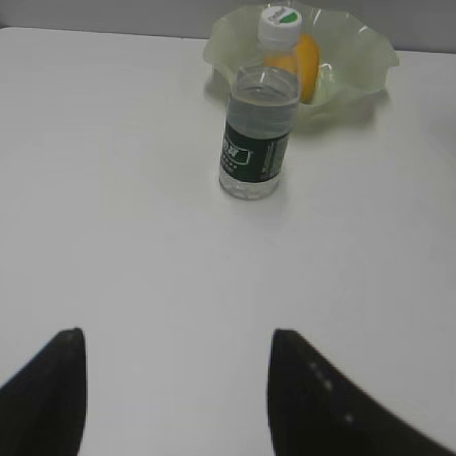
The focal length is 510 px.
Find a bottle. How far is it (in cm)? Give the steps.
Pixel: (264, 98)
Edges: (231, 95), (296, 109)
Size in pixels = sqrt((296 - 231)**2 + (109 - 95)**2) = 66 px
Physical size ~ 5.5 cm
Depth = focal length * physical size / size in pixels = 510 * 5.5 / 66 = 42.5 cm
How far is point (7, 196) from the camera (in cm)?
48.4
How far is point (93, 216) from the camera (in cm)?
46.8
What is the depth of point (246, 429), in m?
0.34
